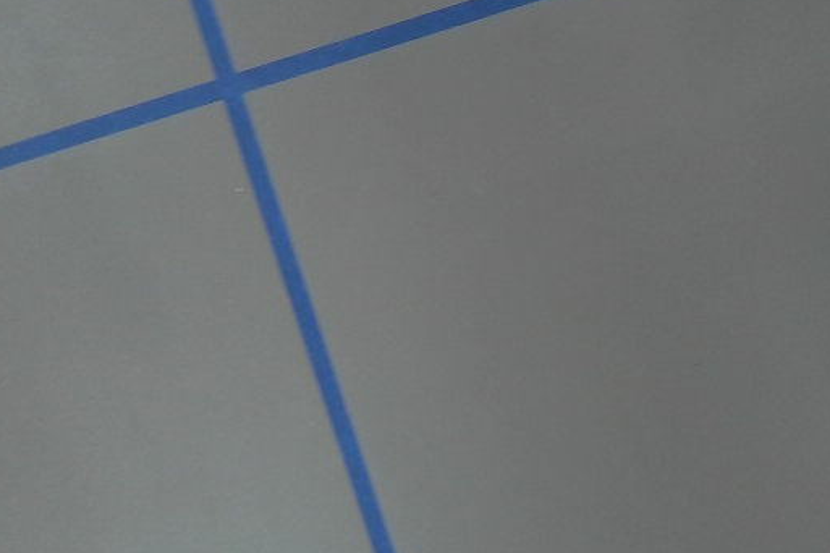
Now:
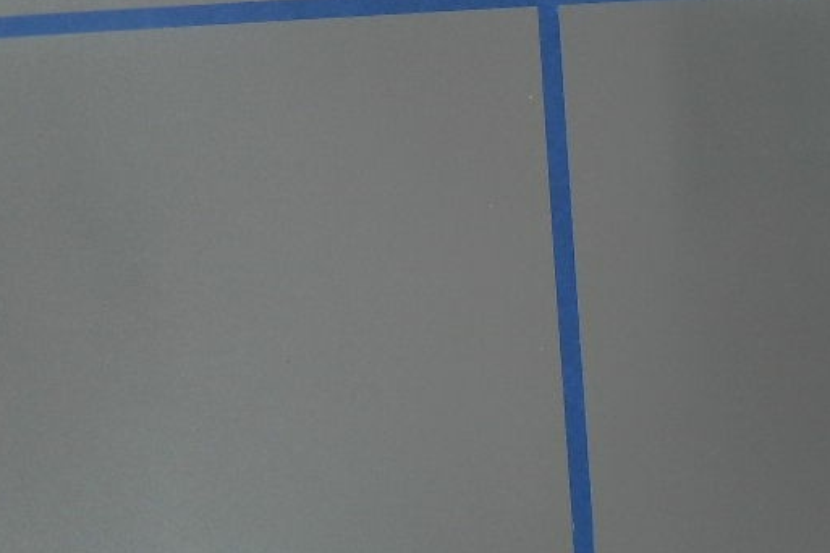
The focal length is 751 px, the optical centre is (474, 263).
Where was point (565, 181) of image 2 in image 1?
[291, 260]
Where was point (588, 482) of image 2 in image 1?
[383, 533]
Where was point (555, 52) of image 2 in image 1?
[251, 139]
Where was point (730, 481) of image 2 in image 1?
[515, 503]
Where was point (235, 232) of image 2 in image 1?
[1, 378]
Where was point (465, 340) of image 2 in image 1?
[236, 429]
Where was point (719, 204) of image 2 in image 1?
[443, 247]
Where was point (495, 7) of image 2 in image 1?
[183, 110]
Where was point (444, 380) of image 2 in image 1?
[226, 470]
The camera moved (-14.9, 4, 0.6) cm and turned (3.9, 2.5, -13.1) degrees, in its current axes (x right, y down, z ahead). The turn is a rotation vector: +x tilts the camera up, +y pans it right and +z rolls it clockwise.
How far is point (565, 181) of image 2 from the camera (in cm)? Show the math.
Same point in image 1: (291, 260)
Lens distortion: small
Without the rotation = (291, 260) rotated by (-3.9, -2.5, 13.1) degrees = (256, 265)
Shift in x = 256 − 565 = -309 px
Pixels from centre = 256 − 474 = -218 px
Depth = (focal length × move right − pixels from centre × move ahead) / shift = (751 × (-14.9) − (-218) × 0.6) / (-309) = (-11189.9 − (-130.8)) / (-309) = -11059.1 / (-309) = 35.8 cm
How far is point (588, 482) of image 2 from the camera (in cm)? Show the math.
Same point in image 1: (383, 533)
Lens distortion: small
Without the rotation = (383, 533) rotated by (-3.9, -2.5, 13.1) degrees = (280, 562)
Shift in x = 280 − 588 = -308 px
Pixels from centre = 280 − 474 = -194 px
Depth = (focal length × move right − pixels from centre × move ahead) / shift = (751 × (-14.9) − (-194) × 0.6) / (-308) = (-11189.9 − (-116.4)) / (-308) = -11073.5 / (-308) = 36.0 cm
